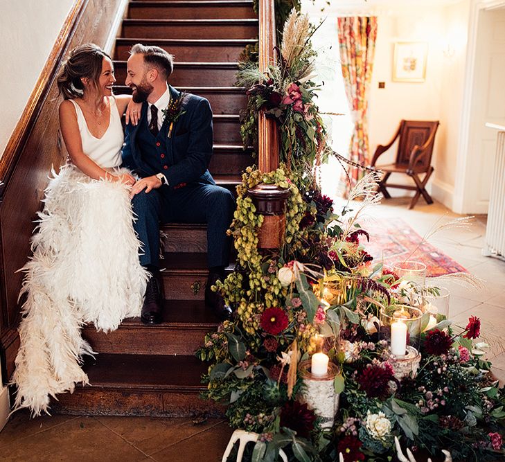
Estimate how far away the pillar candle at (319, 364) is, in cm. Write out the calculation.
Edge pixels: (320, 352), (320, 377)
True size ≈ 9.5 cm
Apparent size = 377 − 352 = 25 px
Focal length ≈ 620 px
Depth = focal length × true size ÷ apparent size = 620 × 9.5 ÷ 25 = 235.6 cm
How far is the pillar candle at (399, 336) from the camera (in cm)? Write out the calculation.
Edge pixels: (399, 320), (398, 357)
True size ≈ 15.0 cm
Apparent size = √((399 − 398)² + (357 − 320)²) = 37 px
Depth = focal length × true size ÷ apparent size = 620 × 15.0 ÷ 37 = 251.4 cm
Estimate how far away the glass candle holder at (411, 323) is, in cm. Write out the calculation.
Edge pixels: (380, 324), (421, 324)
True size ≈ 17.3 cm
Apparent size = 421 − 380 = 41 px
Depth = focal length × true size ÷ apparent size = 620 × 17.3 ÷ 41 = 261.6 cm
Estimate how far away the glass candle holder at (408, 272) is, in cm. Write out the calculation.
Edge pixels: (394, 264), (425, 278)
True size ≈ 16.2 cm
Apparent size = √((425 − 394)² + (278 − 264)²) = 34 px
Depth = focal length × true size ÷ apparent size = 620 × 16.2 ÷ 34 = 295.4 cm
